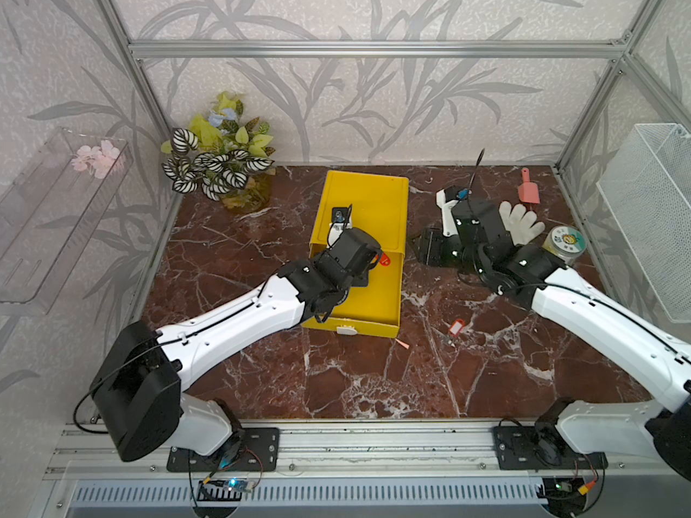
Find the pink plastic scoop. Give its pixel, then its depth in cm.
(529, 193), 113.2 cm
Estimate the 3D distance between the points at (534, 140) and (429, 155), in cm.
31.8
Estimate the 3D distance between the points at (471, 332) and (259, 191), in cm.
65.7
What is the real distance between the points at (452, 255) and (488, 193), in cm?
55.2
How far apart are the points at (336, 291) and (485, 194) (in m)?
0.711
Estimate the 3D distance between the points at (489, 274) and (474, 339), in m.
0.381
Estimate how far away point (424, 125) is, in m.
1.170
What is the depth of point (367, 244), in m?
0.617
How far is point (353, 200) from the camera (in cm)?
85.6
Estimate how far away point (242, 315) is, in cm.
49.6
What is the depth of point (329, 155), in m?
1.245
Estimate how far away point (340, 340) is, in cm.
88.6
